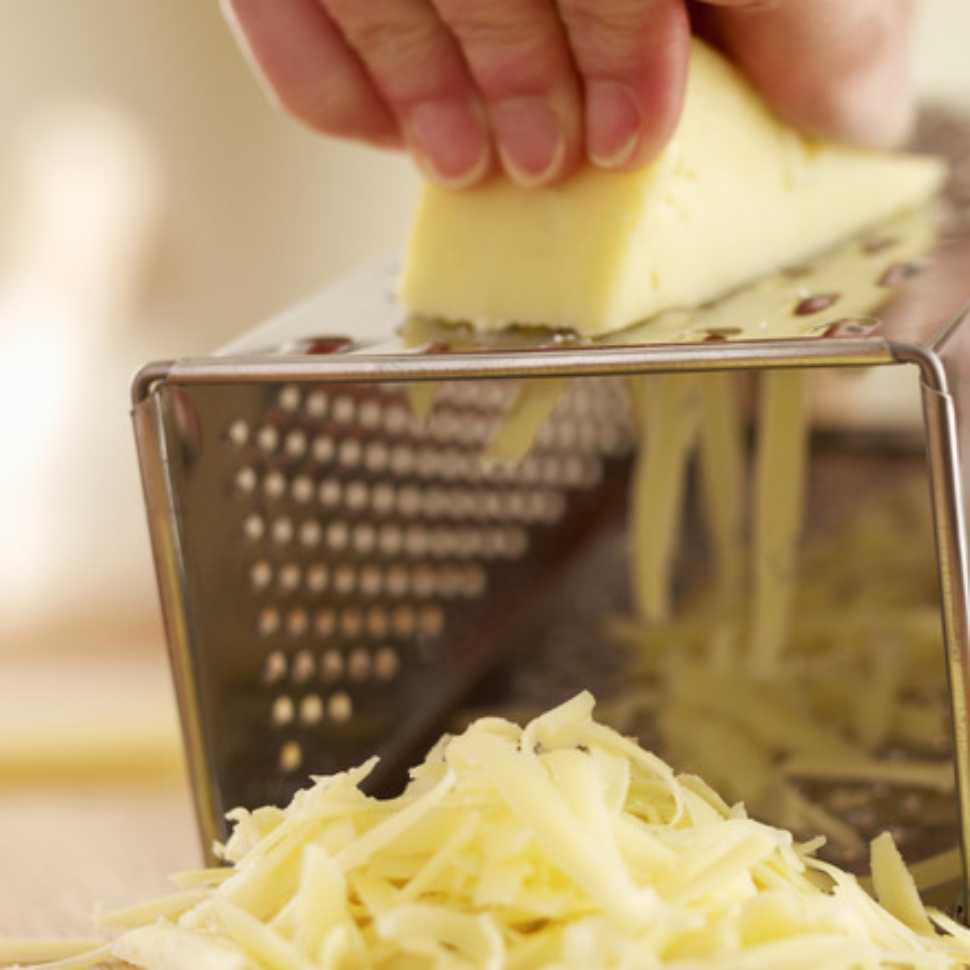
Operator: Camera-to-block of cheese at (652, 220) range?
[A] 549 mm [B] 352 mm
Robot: B
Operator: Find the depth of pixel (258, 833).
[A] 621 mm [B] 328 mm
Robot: B
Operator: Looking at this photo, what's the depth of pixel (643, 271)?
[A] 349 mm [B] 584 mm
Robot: A
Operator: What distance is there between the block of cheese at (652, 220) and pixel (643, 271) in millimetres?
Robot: 8 mm
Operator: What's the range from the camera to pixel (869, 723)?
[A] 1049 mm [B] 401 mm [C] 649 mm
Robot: B
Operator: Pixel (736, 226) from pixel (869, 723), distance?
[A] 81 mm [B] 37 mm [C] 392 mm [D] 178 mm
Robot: A
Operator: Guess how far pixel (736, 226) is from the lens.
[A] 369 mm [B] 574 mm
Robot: A
